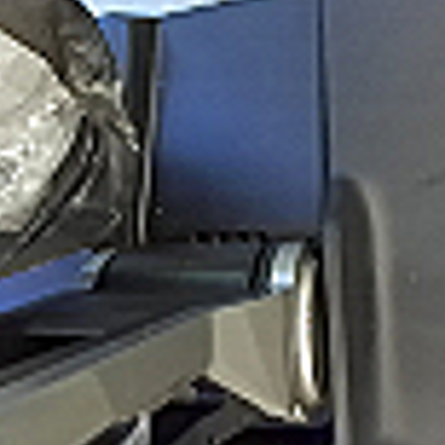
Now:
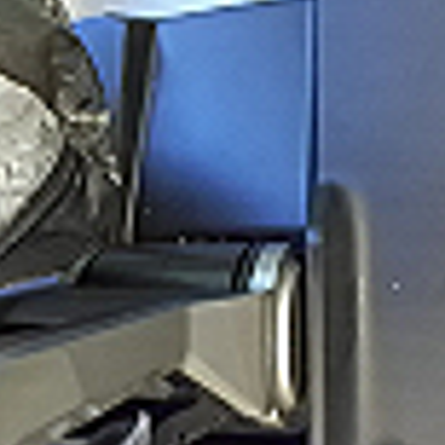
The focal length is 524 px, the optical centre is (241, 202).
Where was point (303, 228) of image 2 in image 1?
[318, 223]
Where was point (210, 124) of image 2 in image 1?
[221, 118]
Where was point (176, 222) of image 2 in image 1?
[188, 222]
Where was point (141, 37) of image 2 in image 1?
[145, 37]
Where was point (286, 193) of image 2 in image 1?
[298, 189]
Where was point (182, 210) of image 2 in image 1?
[194, 210]
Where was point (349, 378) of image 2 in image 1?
[374, 365]
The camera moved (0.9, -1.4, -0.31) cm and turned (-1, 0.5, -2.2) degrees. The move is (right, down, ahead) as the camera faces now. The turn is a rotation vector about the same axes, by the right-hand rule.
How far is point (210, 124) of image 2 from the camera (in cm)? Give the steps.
Match in image 1: (221, 118)
Lens distortion: small
Without the rotation = (221, 118) rotated by (1, -0.5, 2.2) degrees = (220, 108)
Disparity in y = 108 - 124 = -16 px
Pixels from centre = 108 - 202 = -94 px
Depth = (focal length · move down - pixels from centre · move ahead) / disparity = (524 · (-1.4) - (-94) · (-0.31)) / (-16) = (-733.6 - 29.14) / (-16) = -762.74 / (-16) = 47.7 cm
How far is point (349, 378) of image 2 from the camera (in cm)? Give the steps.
Match in image 1: (374, 365)
Lens distortion: small
Without the rotation = (374, 365) rotated by (1, -0.5, 2.2) degrees = (362, 360)
Disparity in y = 360 - 378 = -18 px
Pixels from centre = 360 - 202 = 158 px
Depth = (focal length · move down - pixels from centre · move ahead) / disparity = (524 · (-1.4) - 158 · (-0.31)) / (-18) = (-733.6 - (-48.98)) / (-18) = -684.62 / (-18) = 38.0 cm
